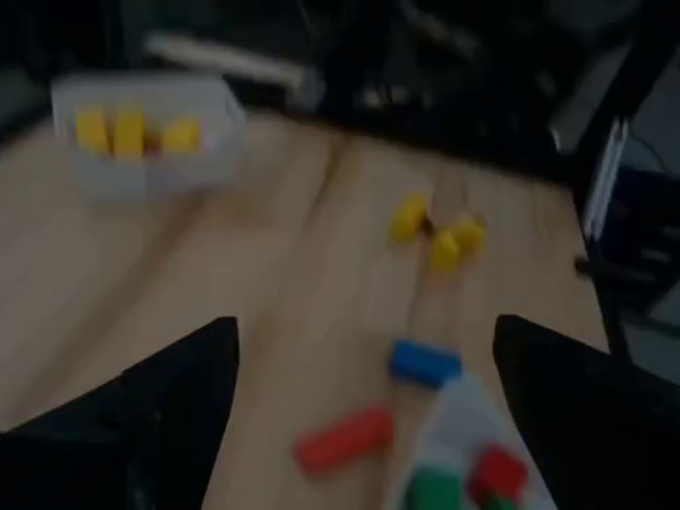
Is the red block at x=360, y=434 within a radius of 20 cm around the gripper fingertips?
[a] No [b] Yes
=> [a] No
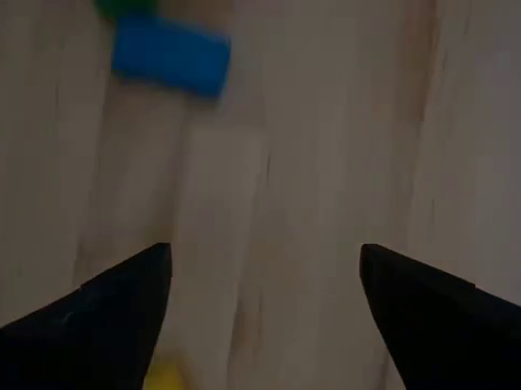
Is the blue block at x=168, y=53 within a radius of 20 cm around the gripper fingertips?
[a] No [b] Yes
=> [b] Yes
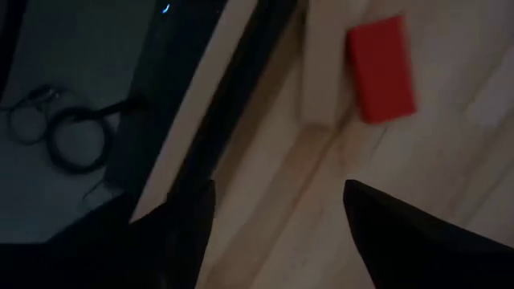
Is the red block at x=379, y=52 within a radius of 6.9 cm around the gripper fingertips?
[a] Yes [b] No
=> [b] No
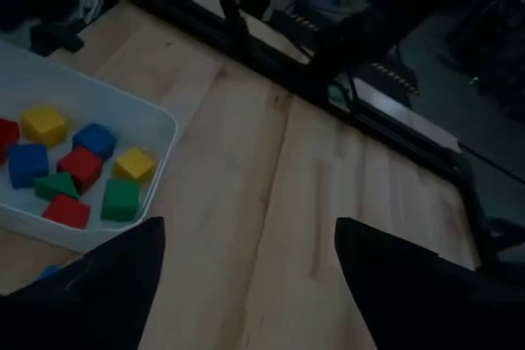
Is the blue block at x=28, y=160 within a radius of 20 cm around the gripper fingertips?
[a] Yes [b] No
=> [b] No
